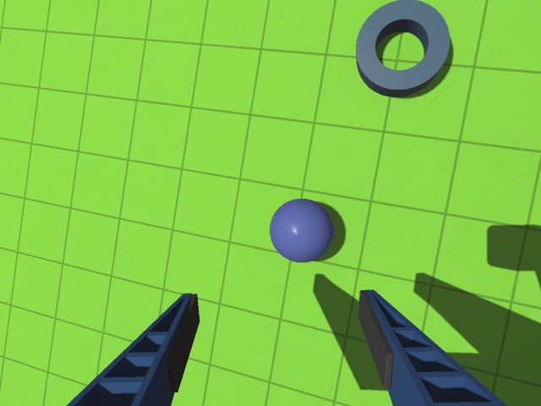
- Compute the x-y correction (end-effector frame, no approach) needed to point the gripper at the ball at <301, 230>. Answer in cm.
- right 1.5 centimetres, up 0.0 centimetres
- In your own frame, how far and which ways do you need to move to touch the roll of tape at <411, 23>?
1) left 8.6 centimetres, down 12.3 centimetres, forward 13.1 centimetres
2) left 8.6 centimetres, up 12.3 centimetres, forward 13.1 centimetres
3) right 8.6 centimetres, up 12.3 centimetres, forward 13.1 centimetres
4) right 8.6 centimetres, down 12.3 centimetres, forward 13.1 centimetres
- 3)
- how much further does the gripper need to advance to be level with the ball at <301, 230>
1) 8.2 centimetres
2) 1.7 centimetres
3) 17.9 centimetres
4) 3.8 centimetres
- 1)
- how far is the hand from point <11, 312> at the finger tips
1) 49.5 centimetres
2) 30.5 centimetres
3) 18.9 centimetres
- 2)
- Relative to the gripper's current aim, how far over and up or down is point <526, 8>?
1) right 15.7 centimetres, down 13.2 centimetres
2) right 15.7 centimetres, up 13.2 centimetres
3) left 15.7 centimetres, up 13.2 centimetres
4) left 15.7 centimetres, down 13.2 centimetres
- 2)
